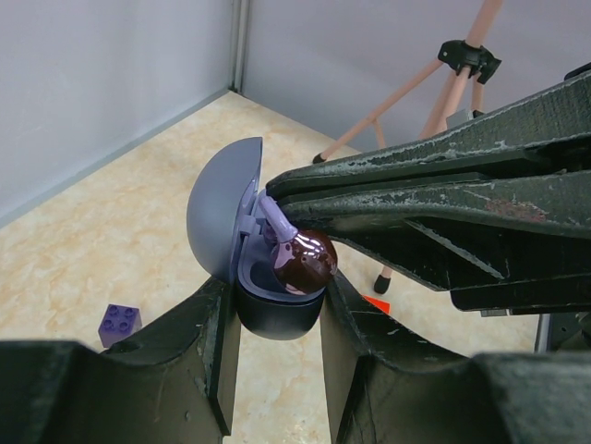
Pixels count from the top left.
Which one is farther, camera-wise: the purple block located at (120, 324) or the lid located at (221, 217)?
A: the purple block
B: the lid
A

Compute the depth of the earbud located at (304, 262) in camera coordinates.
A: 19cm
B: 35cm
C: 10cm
C

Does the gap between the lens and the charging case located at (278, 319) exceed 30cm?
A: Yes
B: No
B

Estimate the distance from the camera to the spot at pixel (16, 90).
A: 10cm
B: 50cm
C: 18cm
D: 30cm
B

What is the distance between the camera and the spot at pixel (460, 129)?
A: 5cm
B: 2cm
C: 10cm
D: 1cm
C

